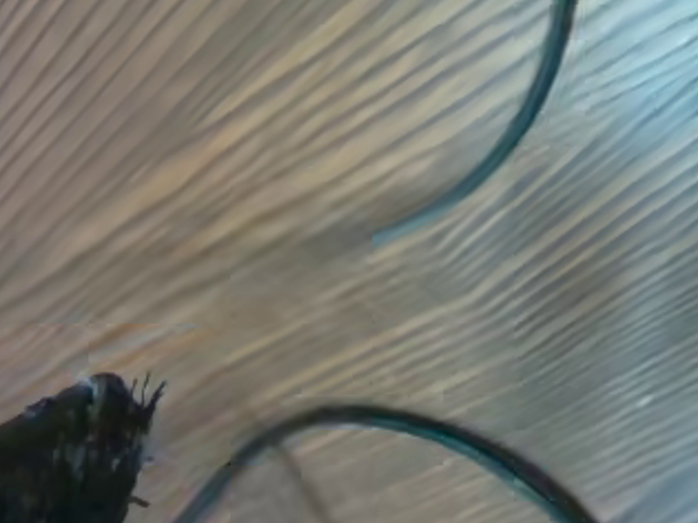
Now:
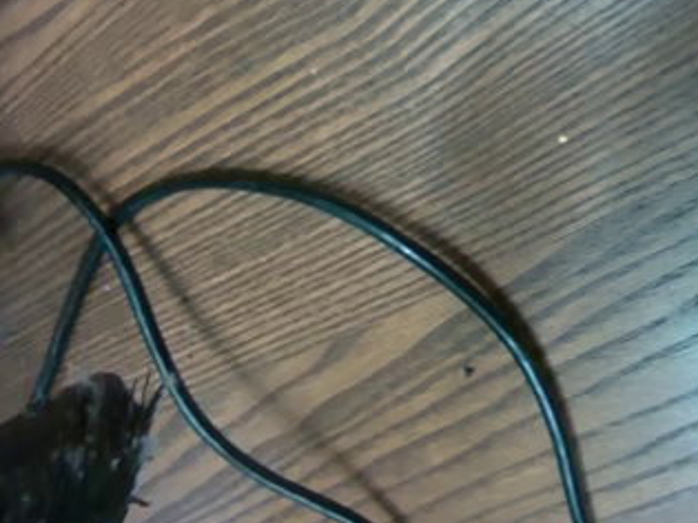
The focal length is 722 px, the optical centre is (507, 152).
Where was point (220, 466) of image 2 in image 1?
out of view
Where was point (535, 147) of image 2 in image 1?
[622, 407]
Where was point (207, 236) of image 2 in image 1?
[327, 472]
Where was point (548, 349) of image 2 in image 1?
out of view
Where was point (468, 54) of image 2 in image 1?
[565, 327]
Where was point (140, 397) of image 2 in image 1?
on the gripper
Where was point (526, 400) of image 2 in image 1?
out of view
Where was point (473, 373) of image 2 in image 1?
out of view
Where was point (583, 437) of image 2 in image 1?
out of view
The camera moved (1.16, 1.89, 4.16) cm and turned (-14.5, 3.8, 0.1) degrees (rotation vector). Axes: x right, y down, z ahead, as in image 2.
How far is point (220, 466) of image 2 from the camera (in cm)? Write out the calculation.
Same point in image 1: out of view, so can't triangulate
Depth by eye ~ 23.9 cm
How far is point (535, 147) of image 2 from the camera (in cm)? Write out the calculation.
Same point in image 1: (622, 407)
Lens distortion: small
With the camera's turn undone = (622, 407) rotated by (14.5, -3.8, -0.1) degrees = (569, 213)
Disparity in y = 213 - 147 = 66 px
Pixels from centre = 213 - 152 = 61 px
Depth = (focal length * move down - pixels from centre * move ahead) / disparity = (722 * 1.89 - 61 * 4.16) / 66 = (1364.58 - 253.76) / 66 = 1110.82 / 66 = 16.8 cm
